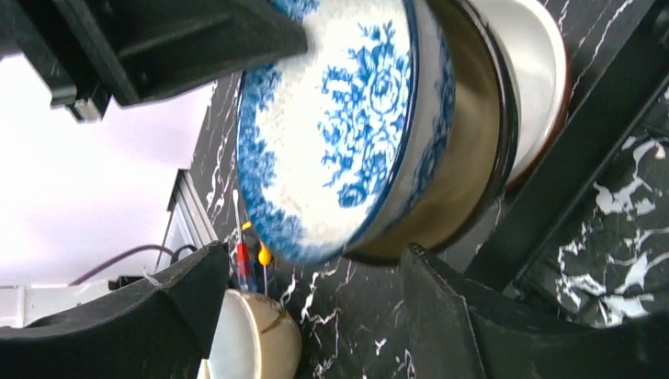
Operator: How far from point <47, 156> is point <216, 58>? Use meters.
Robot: approximately 0.590 meters
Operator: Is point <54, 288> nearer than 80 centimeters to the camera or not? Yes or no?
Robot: yes
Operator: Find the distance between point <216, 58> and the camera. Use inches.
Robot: approximately 7.0 inches
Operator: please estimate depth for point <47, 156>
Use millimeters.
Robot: approximately 615 millimeters
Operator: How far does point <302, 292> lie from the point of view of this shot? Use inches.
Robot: approximately 15.9 inches
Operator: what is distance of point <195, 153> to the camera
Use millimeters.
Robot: approximately 696 millimeters
